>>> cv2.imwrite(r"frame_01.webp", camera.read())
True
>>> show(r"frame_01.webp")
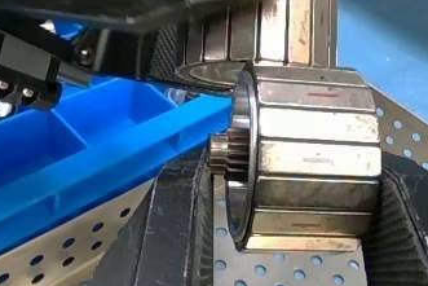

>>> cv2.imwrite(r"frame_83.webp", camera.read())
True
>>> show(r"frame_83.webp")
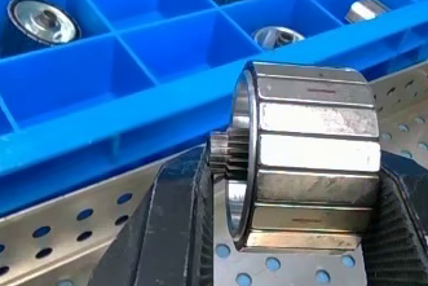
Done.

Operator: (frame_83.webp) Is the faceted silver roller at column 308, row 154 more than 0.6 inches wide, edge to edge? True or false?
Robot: True.
